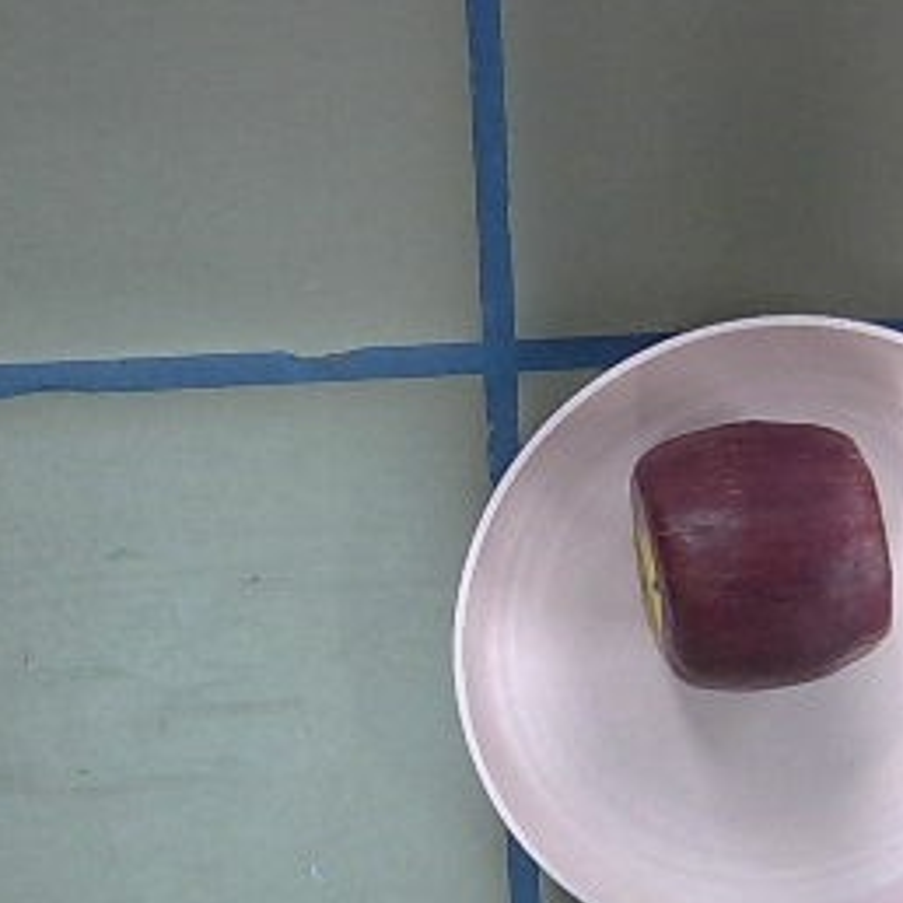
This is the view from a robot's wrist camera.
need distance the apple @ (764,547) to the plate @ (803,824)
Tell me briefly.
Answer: It comes to 13.1 centimeters.
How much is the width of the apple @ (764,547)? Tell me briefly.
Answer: 6.4 centimeters or so.
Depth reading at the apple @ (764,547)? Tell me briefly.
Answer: I'd say 42.8 centimeters.
